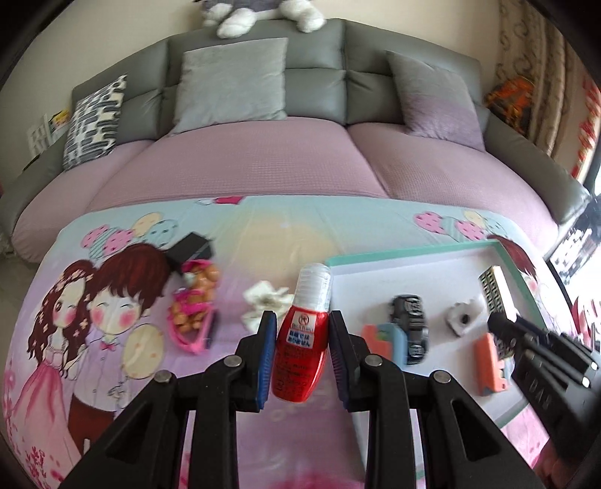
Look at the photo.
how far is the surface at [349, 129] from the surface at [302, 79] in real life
About 274 mm apart.
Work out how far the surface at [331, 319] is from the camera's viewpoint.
Around 117 mm.
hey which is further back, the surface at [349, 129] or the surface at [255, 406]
The surface at [349, 129], it's more distant.
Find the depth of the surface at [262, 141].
Approximately 523 mm.
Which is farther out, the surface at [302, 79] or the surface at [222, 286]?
Probably the surface at [302, 79].
